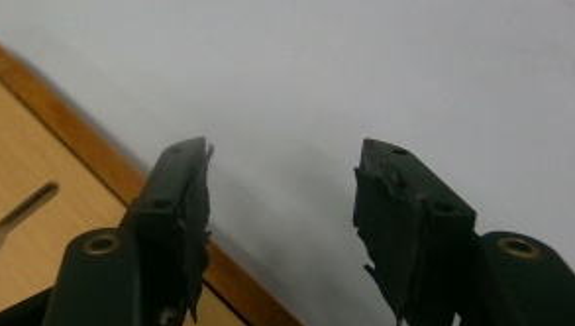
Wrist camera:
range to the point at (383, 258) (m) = 0.090
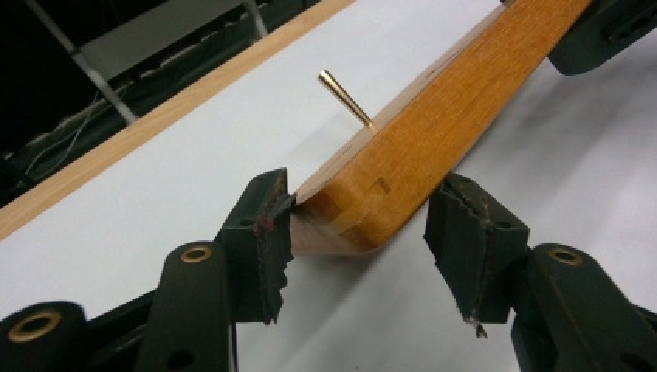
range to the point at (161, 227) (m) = 0.226
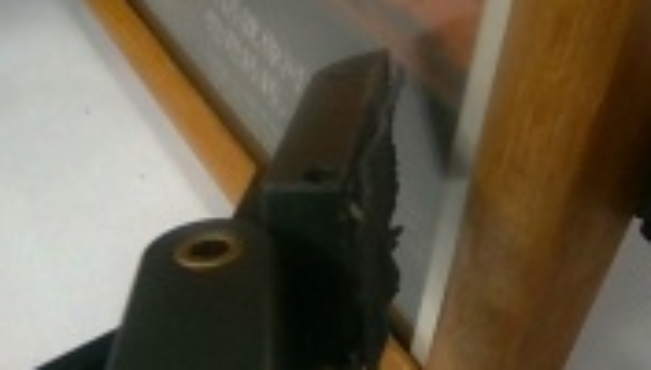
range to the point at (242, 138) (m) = 0.173
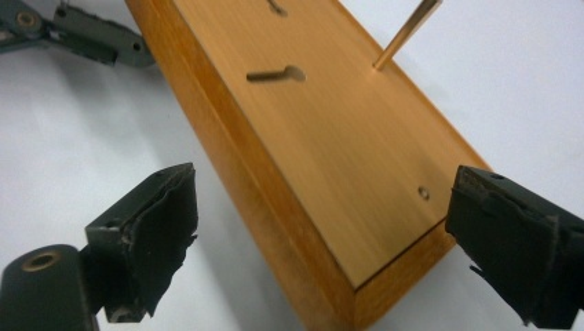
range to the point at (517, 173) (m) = 0.169
